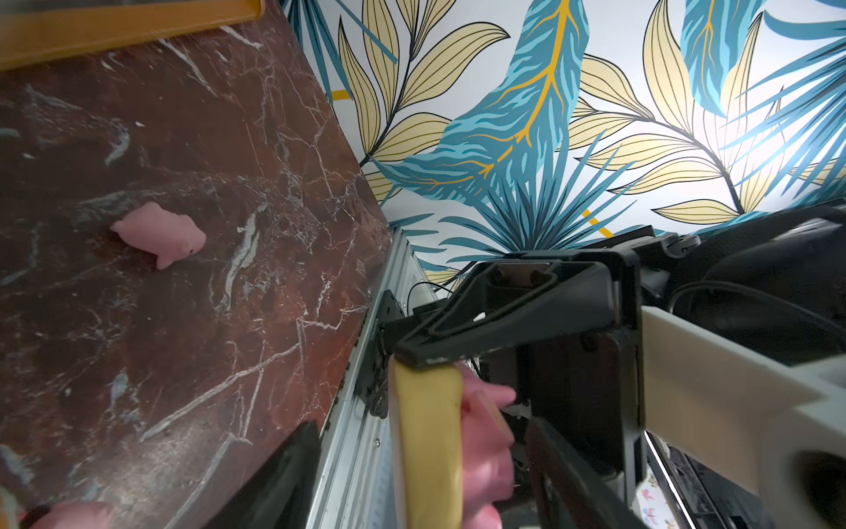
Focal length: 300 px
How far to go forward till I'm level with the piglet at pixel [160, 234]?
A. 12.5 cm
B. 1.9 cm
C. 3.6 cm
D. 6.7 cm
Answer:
A
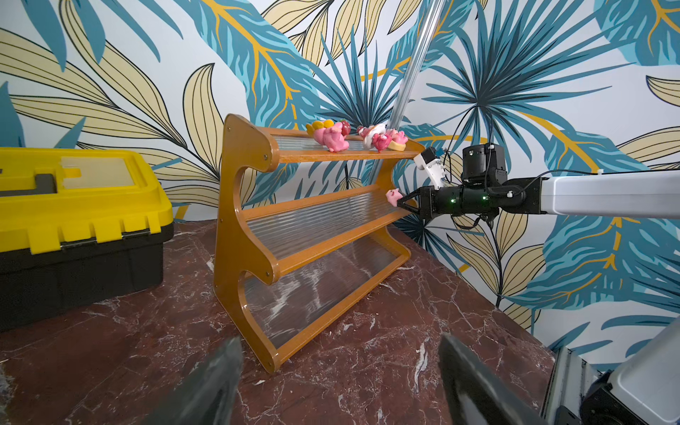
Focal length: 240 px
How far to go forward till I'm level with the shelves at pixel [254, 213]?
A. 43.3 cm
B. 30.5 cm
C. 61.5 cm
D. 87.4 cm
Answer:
B
